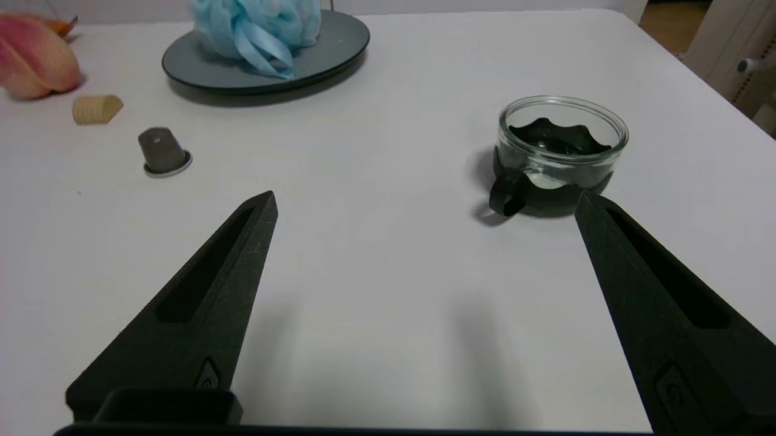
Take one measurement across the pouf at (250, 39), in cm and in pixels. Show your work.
Physical size ≈ 12.7 cm
Edge pixels: (200, 39), (316, 39)
Apparent size = 316 - 200 = 116 px
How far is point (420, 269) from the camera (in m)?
0.228
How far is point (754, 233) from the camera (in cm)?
24.3
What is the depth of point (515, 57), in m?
0.459
